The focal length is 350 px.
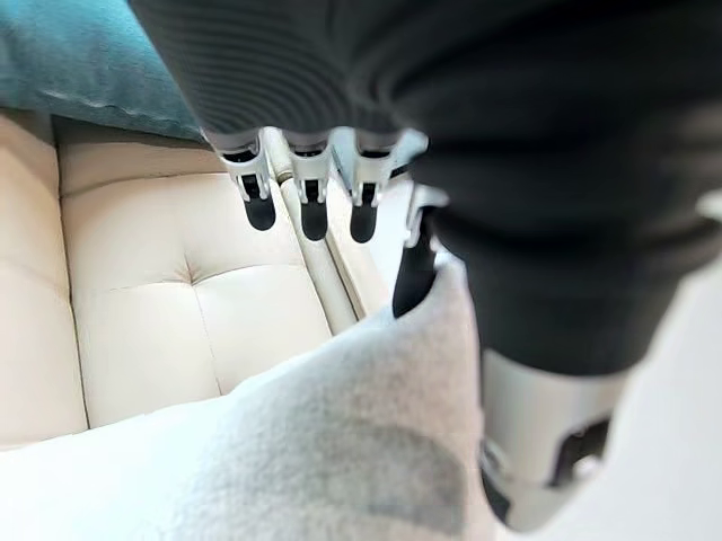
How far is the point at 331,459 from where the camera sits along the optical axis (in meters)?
0.128

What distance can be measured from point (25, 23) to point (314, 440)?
670mm

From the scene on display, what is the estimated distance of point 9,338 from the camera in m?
0.443

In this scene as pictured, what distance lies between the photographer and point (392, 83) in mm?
63

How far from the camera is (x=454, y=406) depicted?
0.410ft

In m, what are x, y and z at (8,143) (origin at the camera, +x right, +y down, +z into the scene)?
(-0.542, -0.223, 0.525)

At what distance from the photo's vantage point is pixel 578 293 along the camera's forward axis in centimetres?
6.3

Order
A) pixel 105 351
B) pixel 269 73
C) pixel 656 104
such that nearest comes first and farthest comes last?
pixel 656 104 < pixel 269 73 < pixel 105 351

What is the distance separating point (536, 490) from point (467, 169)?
0.259 feet

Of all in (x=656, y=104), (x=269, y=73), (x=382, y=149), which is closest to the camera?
(x=656, y=104)

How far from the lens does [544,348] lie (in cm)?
6.9

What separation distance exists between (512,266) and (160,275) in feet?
2.218

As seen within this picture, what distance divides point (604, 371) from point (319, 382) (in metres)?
0.097

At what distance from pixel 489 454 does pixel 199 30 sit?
0.373 ft

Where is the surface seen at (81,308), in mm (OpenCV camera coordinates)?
(-465, 27, 575)

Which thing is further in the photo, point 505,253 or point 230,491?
point 230,491

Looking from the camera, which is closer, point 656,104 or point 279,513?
point 656,104

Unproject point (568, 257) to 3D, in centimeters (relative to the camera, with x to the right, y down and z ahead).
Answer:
(3.4, -0.6, 6.0)

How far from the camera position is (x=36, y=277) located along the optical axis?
0.519m

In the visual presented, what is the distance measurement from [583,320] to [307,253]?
697mm

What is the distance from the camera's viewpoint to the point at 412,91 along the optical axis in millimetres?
62

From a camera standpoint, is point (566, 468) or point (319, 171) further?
point (319, 171)

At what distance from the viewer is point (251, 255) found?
688 mm
